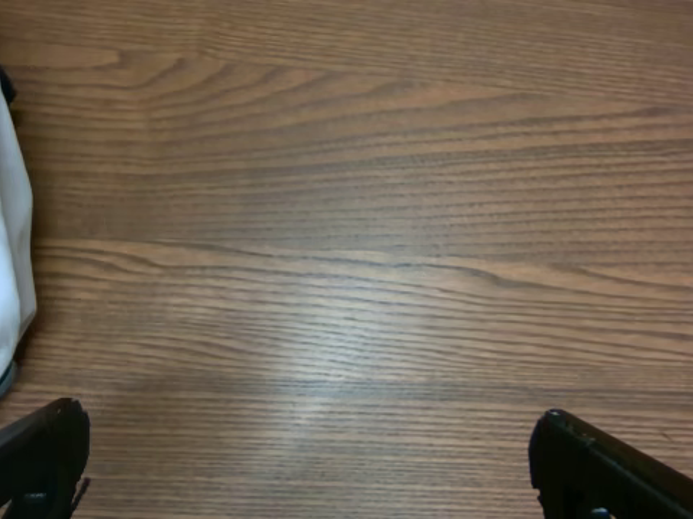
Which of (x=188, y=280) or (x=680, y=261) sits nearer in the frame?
(x=188, y=280)

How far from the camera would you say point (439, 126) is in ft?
1.001

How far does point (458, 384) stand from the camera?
264mm

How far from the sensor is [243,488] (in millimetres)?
230

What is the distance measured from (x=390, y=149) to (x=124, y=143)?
0.521ft

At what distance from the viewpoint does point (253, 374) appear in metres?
0.245

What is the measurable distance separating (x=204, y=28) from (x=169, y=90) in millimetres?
50

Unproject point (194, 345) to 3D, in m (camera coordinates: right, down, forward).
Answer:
(-0.081, 0.045, 0.243)

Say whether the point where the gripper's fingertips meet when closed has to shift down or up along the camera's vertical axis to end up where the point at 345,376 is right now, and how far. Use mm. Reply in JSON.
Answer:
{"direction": "down", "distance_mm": 29}

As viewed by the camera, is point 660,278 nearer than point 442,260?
No

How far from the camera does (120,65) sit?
276mm

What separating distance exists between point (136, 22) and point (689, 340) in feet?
1.295

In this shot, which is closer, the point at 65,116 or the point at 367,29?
the point at 65,116

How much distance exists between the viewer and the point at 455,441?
0.255 metres

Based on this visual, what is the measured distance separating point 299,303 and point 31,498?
185 mm

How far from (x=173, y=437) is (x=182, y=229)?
0.110 metres

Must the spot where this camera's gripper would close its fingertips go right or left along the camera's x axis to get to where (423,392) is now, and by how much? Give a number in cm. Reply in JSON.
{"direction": "right", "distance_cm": 4.9}

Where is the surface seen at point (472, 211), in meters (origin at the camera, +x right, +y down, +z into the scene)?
(0.077, -0.030, 0.293)

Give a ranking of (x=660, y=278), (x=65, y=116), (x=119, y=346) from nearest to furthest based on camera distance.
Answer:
(x=119, y=346) → (x=65, y=116) → (x=660, y=278)

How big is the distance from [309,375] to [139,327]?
93 millimetres

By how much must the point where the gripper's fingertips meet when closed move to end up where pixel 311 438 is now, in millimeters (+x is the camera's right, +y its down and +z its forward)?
(-11, 59, 147)

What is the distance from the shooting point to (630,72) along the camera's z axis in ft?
1.133

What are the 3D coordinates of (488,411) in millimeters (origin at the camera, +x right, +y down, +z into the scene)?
(78, 84, 263)

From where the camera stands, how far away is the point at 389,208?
28.4 centimetres

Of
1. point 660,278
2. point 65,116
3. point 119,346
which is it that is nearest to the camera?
point 119,346

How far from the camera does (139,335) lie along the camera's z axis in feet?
0.783

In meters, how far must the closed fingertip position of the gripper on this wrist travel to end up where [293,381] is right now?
0.157
